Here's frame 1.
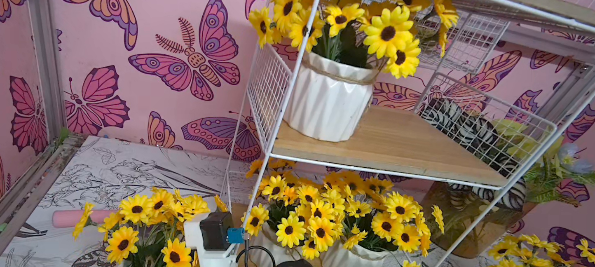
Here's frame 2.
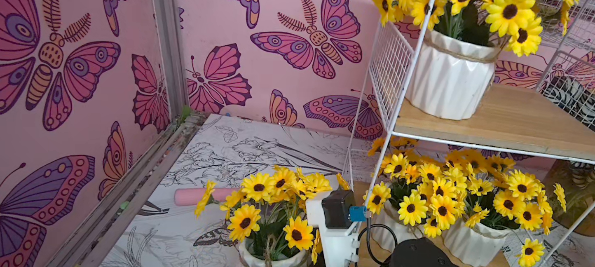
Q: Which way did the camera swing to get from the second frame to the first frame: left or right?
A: right
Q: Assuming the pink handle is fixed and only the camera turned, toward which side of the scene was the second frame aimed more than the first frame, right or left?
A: left
